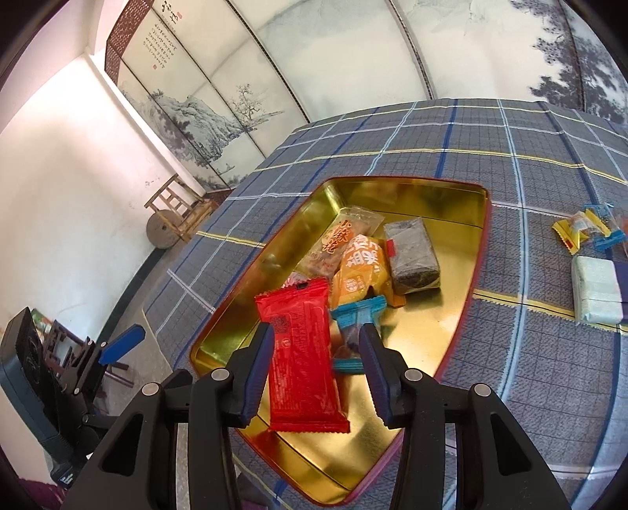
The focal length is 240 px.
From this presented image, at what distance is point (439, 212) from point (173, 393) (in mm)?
232

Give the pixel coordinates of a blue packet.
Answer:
(359, 318)

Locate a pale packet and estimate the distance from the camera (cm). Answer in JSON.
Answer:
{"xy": [342, 235], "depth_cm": 22.7}

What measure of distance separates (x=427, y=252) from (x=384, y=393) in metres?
0.12

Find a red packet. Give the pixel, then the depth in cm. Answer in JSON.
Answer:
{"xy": [302, 353], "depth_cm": 15.4}

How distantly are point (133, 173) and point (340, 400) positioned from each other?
10.203 ft

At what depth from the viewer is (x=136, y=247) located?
232.3cm

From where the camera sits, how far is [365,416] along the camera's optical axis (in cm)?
13.6

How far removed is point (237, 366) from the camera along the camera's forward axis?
0.08m

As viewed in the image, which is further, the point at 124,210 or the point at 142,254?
the point at 142,254

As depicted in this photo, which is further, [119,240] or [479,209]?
[119,240]

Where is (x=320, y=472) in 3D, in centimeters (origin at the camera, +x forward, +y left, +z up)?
(11.9, -0.3, -13.9)

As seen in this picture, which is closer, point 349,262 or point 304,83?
point 349,262

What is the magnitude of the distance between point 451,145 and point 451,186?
0.573 feet

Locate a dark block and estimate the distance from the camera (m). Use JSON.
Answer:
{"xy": [410, 255], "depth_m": 0.166}

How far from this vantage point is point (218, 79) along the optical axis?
844 mm

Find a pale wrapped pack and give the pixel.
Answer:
[597, 290]

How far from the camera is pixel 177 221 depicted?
1802 mm

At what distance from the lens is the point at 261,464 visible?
13.7cm

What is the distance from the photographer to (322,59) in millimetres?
565

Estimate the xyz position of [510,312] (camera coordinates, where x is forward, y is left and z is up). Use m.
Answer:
(0.127, -0.138, -0.032)

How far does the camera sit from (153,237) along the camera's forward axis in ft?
7.72

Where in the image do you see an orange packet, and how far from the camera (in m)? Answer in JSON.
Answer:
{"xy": [361, 267], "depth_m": 0.168}
